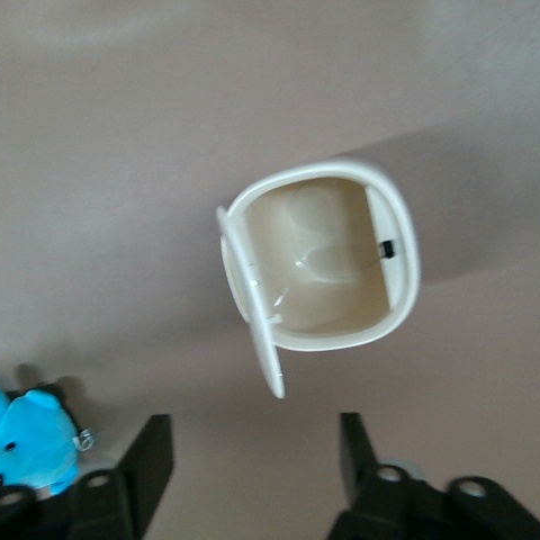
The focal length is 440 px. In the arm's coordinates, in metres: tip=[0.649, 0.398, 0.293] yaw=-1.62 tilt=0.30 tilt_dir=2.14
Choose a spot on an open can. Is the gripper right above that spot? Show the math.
Open can: at (321, 260)
Where the gripper would land: (344, 248)
Gap right in the picture ≈ -0.021 m
Gap up in the picture ≈ -0.012 m
Picture right, in the arm's axes = (cos(yaw), sin(yaw)) = (cos(-1.62), sin(-1.62)) = (-0.049, -0.999)
Picture up, in the arm's axes = (-sin(yaw), cos(yaw)) = (0.999, -0.049)
Move = gap right × picture right + gap up × picture up = -0.021 × (-0.049, -0.999) + (-0.012) × (0.999, -0.049) = (-0.011, 0.022) m
New position = tip + move = (0.649, 0.398) + (-0.011, 0.022) = (0.638, 0.420) m
Length of the move = √((-0.011)² + 0.022²) = 0.025 m
Lined up (within 0.02 m)? 0.025 ≥ 0.02, so no
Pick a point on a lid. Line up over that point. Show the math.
Lid: at (250, 298)
Where the gripper would land: (344, 248)
Gap right in the picture ≈ -0.051 m
Gap up in the picture ≈ -0.009 m
Picture right, in the arm's axes = (cos(yaw), sin(yaw)) = (cos(-1.62), sin(-1.62)) = (-0.049, -0.999)
Picture up, in the arm's axes = (-sin(yaw), cos(yaw)) = (0.999, -0.049)
Move = gap right × picture right + gap up × picture up = -0.051 × (-0.049, -0.999) + (-0.009) × (0.999, -0.049) = (-0.006, 0.051) m
New position = tip + move = (0.649, 0.398) + (-0.006, 0.051) = (0.643, 0.449) m
Length of the move = √((-0.006)² + 0.051²) = 0.051 m
Lined up to begin with (within 0.02 m)? 0.051 ≥ 0.02, so no
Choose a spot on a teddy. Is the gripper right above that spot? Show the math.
Teddy: at (0, 446)
Where the gripper would land: (344, 248)
Gap right in the picture ≈ -0.348 m
Gap up in the picture ≈ -0.209 m
Picture right, in the arm's axes = (cos(yaw), sin(yaw)) = (cos(-1.62), sin(-1.62)) = (-0.049, -0.999)
Picture up, in the arm's axes = (-sin(yaw), cos(yaw)) = (0.999, -0.049)
Move = gap right × picture right + gap up × picture up = -0.348 × (-0.049, -0.999) + (-0.209) × (0.999, -0.049) = (-0.192, 0.358) m
New position = tip + move = (0.649, 0.398) + (-0.192, 0.358) = (0.457, 0.756) m
Length of the move = √((-0.192)² + 0.358²) = 0.406 m
Lined up (within 0.02 m)? 0.406 ≥ 0.02, so no
